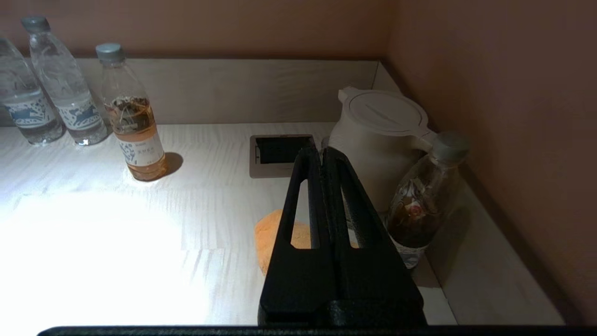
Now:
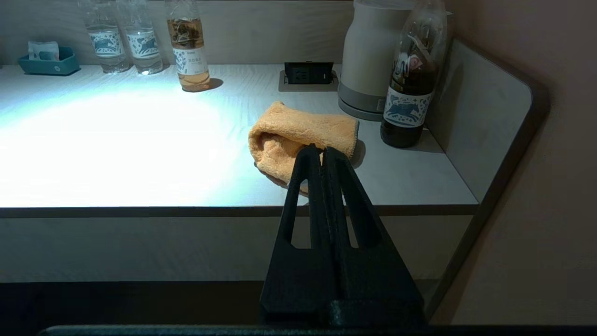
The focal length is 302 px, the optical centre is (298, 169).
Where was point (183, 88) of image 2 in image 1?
[134, 176]
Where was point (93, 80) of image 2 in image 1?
[14, 159]
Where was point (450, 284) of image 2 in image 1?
out of view
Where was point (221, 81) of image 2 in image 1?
[180, 158]
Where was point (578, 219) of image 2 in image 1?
out of view
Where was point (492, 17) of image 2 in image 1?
[509, 175]
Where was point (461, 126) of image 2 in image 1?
[464, 277]
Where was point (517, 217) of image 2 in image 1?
out of view
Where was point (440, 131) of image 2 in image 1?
[436, 260]
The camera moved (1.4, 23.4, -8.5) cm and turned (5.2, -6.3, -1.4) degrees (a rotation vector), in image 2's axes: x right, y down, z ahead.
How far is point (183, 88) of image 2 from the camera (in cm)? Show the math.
In image 1: (134, 176)
Lens distortion: small
Corrected for the turn = (134, 176) rotated by (-5.2, 6.3, 1.4) degrees = (174, 199)
Shift in y = 199 − 88 = 111 px
Pixels from centre = 199 − 169 = 30 px
Depth = (focal length × move down − pixels from centre × move ahead) ÷ shift = (302 × 23.4 − 30 × (-8.5)) ÷ 111 = (7066.8 − (-255)) ÷ 111 = 7321.8 ÷ 111 = 66.0 cm
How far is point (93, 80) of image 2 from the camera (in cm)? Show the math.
In image 1: (14, 159)
Lens distortion: small
Corrected for the turn = (14, 159) rotated by (-5.2, 6.3, 1.4) degrees = (71, 180)
Shift in y = 180 − 80 = 100 px
Pixels from centre = 180 − 169 = 11 px
Depth = (focal length × move down − pixels from centre × move ahead) ÷ shift = (302 × 23.4 − 11 × (-8.5)) ÷ 100 = (7066.8 − (-93.5)) ÷ 100 = 7160.3 ÷ 100 = 71.6 cm
